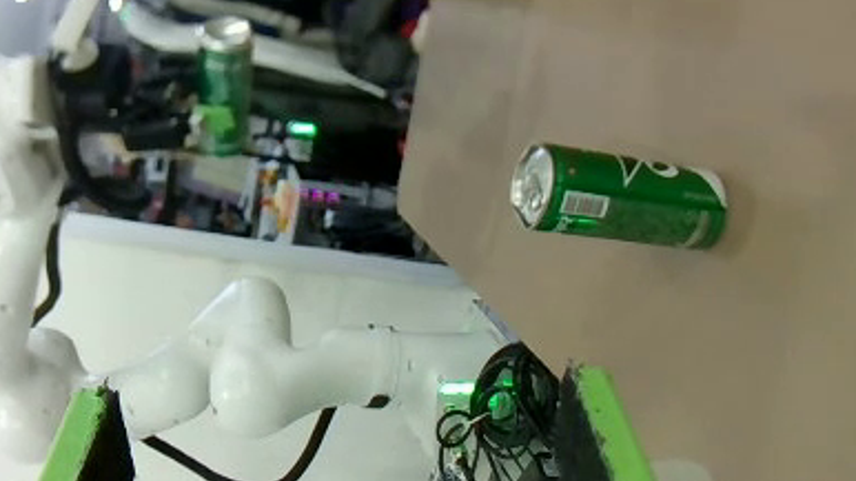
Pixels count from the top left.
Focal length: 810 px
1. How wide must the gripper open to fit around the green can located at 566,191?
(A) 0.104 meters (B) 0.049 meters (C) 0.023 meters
(B)
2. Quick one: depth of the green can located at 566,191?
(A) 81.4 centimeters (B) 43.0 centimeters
(B)
